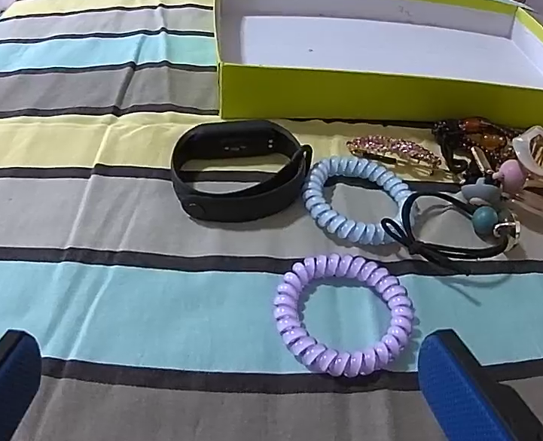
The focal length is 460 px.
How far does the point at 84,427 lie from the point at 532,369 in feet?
0.568

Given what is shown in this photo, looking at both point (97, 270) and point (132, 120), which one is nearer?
point (97, 270)

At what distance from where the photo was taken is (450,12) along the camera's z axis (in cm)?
35.8

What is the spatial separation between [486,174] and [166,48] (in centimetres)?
22.2

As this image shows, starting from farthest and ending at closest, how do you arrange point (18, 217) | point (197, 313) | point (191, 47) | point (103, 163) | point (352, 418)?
point (191, 47) → point (103, 163) → point (18, 217) → point (197, 313) → point (352, 418)

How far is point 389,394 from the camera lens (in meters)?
0.155

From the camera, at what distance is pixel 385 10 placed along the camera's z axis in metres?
0.353

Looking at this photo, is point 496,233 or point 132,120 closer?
point 496,233

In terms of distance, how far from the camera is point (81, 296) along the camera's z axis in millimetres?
171

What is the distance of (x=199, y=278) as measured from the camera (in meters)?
0.183

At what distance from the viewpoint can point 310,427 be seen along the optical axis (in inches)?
5.72

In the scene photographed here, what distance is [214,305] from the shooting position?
0.175 m

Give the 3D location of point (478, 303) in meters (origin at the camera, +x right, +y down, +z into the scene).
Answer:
(0.090, 0.036, 0.184)

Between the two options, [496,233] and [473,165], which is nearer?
[496,233]

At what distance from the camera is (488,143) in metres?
0.250

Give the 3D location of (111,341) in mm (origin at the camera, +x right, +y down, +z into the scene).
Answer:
(-58, 45, 160)

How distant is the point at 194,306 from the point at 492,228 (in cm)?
14.1

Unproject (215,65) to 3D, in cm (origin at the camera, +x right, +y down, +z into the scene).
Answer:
(-3.6, -10.2, 29.3)

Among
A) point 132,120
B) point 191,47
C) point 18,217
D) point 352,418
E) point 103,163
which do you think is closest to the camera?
point 352,418

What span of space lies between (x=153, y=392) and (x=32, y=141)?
16.1 centimetres

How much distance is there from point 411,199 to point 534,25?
0.879 ft

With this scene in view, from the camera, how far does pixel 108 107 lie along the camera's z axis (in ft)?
0.826

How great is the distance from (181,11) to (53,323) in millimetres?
282
